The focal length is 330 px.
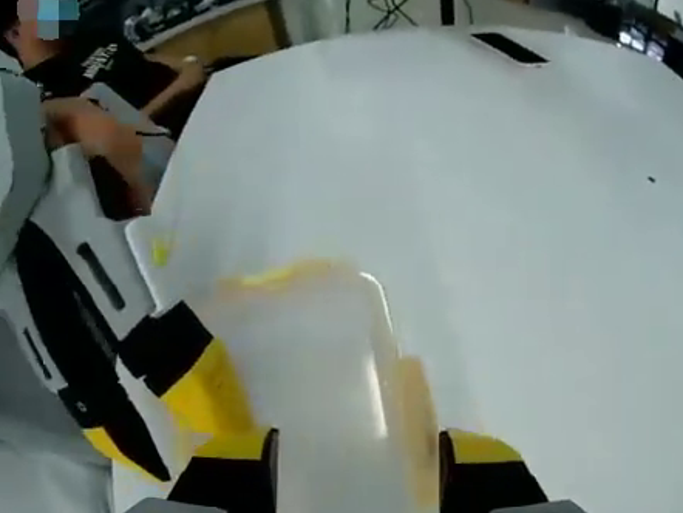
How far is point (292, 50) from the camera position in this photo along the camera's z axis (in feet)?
1.810

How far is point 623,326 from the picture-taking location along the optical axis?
175 millimetres

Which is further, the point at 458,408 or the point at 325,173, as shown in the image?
the point at 325,173

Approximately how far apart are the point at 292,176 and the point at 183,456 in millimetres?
265

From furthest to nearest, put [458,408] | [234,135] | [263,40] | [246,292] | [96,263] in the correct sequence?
[263,40] > [234,135] > [246,292] > [458,408] > [96,263]

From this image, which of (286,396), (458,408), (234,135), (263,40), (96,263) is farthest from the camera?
(263,40)

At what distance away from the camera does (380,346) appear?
20.7 centimetres

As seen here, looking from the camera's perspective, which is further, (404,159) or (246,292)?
(404,159)

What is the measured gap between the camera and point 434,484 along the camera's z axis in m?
0.152

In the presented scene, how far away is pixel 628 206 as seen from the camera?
0.231 m

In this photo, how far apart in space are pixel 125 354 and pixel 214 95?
546mm

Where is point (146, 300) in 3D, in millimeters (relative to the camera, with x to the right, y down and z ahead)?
(-59, 12, 86)

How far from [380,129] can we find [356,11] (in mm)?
1833

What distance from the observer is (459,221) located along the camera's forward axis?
0.251m

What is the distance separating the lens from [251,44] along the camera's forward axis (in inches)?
67.83

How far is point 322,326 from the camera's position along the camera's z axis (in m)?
0.223

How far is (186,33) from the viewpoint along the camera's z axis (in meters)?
1.648

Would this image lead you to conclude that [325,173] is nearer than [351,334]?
No

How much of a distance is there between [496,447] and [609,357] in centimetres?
16.6

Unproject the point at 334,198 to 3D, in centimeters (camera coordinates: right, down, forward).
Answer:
(-0.6, -5.1, 28.7)

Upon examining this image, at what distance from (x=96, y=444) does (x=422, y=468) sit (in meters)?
0.182

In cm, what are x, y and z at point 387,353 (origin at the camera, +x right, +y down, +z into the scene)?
(3.0, 6.2, 20.4)

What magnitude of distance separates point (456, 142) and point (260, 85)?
33.9 centimetres
